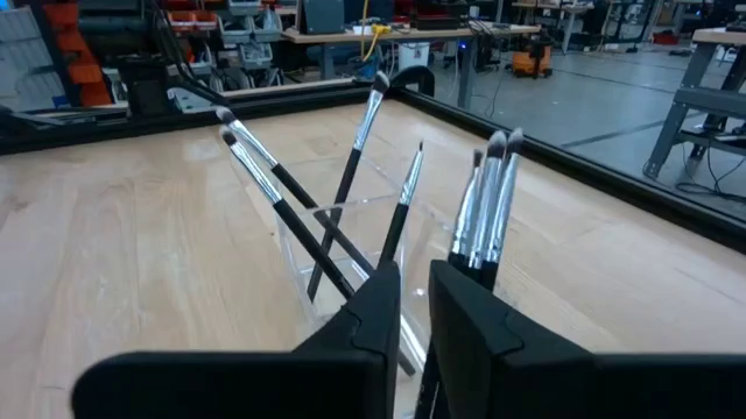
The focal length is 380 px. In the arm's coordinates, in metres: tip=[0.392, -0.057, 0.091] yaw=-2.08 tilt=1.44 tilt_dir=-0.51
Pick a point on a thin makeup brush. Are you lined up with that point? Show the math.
Thin makeup brush: at (413, 175)
Where the gripper would land if lowered vertically: (407, 388)
Offset right in the image ≈ 0.008 m
Offset up in the image ≈ 0.087 m
Image right, in the arm's axes = (cos(yaw), sin(yaw)) = (cos(-2.08), sin(-2.08)) = (-0.487, -0.873)
Image up, in the arm's axes = (-sin(yaw), cos(yaw)) = (0.873, -0.487)
Move = offset right × image right + offset up × image up = 0.008 × (-0.487, -0.873) + 0.087 × (0.873, -0.487) = (0.072, -0.049) m
New position = tip + move = (0.392, -0.057) + (0.072, -0.049) = (0.464, -0.106) m
Distance to move = √(0.072² + (-0.049)²) = 0.087 m
Lined up (within 0.02 m)? 0.087 ≥ 0.02, so no
